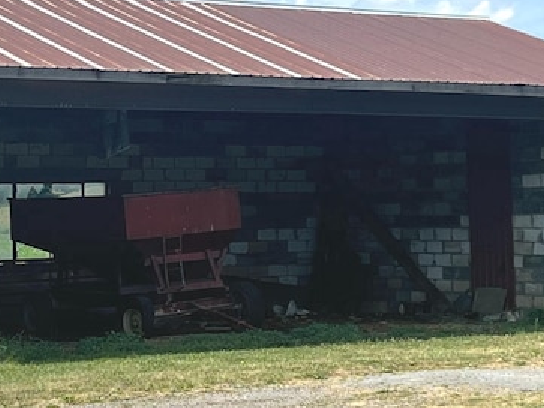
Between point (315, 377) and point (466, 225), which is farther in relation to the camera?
point (466, 225)

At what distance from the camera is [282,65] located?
69.3ft

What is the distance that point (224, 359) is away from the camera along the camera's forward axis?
18.5 meters

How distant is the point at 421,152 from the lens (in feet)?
92.4

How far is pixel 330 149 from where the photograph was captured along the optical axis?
30.0 meters

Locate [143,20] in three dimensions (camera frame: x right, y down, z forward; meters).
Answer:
(-2.08, -2.96, 23.99)

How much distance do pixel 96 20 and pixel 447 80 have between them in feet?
18.4

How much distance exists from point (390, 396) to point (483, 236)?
1233cm

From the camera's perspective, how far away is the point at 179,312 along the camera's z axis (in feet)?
74.0

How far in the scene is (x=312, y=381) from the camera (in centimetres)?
1623

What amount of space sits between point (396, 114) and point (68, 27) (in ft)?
16.6

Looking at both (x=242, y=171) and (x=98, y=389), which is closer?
(x=98, y=389)

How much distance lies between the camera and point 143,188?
2779 centimetres

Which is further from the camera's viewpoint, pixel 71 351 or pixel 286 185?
pixel 286 185

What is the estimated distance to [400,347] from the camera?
20042mm

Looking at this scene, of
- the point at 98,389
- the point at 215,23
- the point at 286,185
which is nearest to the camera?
the point at 98,389

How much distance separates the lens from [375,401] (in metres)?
14.5

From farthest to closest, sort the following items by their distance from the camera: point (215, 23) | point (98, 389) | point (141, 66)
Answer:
point (215, 23) → point (141, 66) → point (98, 389)

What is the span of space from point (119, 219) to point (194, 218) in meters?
1.19

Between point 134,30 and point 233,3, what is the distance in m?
5.16

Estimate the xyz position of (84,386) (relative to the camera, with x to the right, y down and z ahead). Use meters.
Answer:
(-1.99, 1.93, 15.87)

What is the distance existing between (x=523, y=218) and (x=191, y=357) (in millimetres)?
8974

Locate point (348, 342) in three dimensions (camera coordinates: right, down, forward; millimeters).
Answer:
(1070, 1940, 20956)
